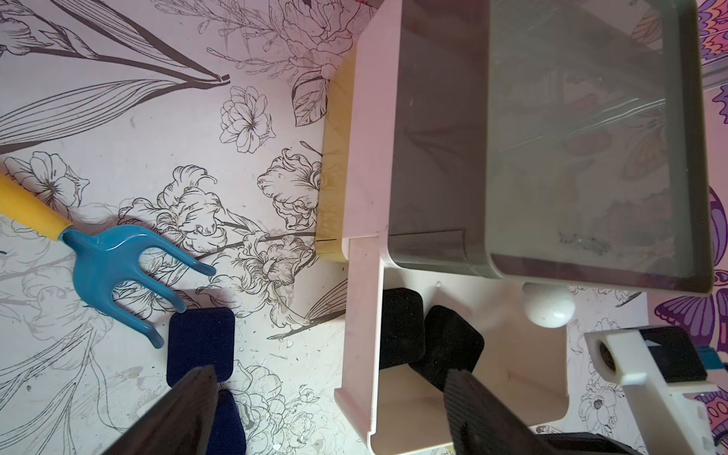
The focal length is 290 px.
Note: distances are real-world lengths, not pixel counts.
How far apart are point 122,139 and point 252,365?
9.07 inches

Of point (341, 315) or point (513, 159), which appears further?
point (341, 315)

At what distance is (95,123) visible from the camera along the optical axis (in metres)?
0.226

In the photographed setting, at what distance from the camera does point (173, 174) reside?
25.2 centimetres

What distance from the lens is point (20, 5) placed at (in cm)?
20.4

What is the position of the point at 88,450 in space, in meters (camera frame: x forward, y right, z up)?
(0.215, -0.224, -0.170)

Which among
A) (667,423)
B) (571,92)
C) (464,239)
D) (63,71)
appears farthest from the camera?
(63,71)

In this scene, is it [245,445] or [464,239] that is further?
[245,445]

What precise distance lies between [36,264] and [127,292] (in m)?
0.067

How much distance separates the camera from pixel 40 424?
0.660 ft

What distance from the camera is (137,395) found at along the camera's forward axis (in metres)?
0.232

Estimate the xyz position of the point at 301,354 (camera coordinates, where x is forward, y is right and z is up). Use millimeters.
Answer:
(299, -68, -124)

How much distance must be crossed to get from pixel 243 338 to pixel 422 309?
17.2 cm

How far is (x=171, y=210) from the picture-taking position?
0.821ft

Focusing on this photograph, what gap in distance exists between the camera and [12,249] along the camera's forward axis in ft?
0.647

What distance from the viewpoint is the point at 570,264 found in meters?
0.153

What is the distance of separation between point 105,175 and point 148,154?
3.8 cm

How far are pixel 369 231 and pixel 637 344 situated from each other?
0.593 ft

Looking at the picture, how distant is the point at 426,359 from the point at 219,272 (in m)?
0.205

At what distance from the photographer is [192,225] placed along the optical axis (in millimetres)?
257

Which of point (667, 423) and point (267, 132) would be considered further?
point (267, 132)

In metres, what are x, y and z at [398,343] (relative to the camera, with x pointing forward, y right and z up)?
(0.241, 0.026, -0.088)

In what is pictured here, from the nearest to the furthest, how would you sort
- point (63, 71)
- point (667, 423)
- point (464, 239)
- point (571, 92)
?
point (464, 239) < point (571, 92) < point (667, 423) < point (63, 71)
